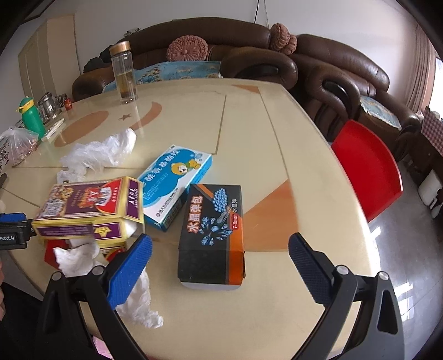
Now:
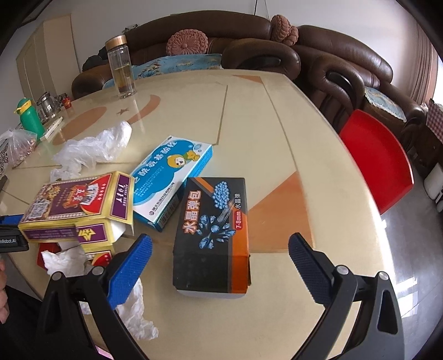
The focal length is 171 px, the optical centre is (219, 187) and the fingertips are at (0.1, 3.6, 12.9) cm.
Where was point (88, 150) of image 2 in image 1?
[96, 154]
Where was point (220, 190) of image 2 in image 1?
[219, 196]
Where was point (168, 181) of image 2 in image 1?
[172, 186]
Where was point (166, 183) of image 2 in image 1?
[171, 188]
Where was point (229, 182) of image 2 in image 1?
[227, 189]
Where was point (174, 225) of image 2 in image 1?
[179, 225]
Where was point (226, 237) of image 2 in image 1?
[225, 236]
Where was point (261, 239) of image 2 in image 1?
[254, 239]
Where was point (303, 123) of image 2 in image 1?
[296, 134]
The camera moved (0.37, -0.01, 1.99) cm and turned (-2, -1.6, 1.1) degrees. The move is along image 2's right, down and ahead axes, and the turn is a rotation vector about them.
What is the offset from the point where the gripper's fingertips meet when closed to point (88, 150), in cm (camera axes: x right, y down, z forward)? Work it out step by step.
In image 1: (96, 154)
Lens distortion: too large to triangulate
Estimated depth ≈ 16.4 cm
Right of the camera ≈ -16.5 cm
Down from the camera ≈ -4.7 cm
Offset = (right, down, depth) − fingertips = (-16.5, -4.7, 16.4) − (0.1, 3.6, 12.9) = (-16.6, -8.3, 3.5) cm
If I closed now, would that point be between the fingertips? no
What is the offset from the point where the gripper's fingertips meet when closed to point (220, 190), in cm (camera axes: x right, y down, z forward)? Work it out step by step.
In image 1: (219, 196)
Lens distortion: small
With the camera's turn undone = (219, 196) rotated by (2, 1.6, -1.1) degrees = (224, 190)
Shift in x = 224 − 220 = 4 px, too small to triangulate
Estimated depth ≈ 13.5 cm
Right of the camera = (x − centre x) × depth ÷ focal length = (220 − 219) × 13.5 ÷ 171 = 0.1 cm
Down from the camera = (y − centre y) × depth ÷ focal length = (190 − 187) × 13.5 ÷ 171 = 0.2 cm
Offset = (right, down, depth) − fingertips = (0.1, 0.2, 13.5) − (0.1, 3.6, 12.9) = (0.0, -3.4, 0.6) cm
If I closed now, would that point be between the fingertips? no
